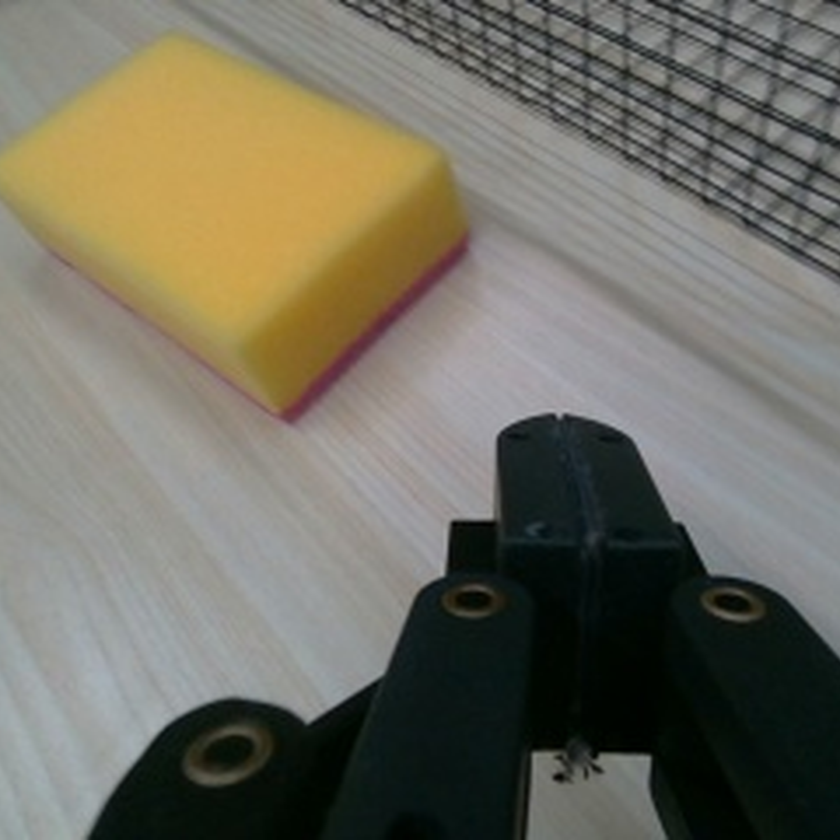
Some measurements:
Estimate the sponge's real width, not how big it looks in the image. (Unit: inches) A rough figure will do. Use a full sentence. A grasp on the sponge requires a jaw opening of about 3 inches.
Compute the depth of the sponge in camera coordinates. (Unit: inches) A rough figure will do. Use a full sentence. Measured from the camera, the sponge is 7 inches away.
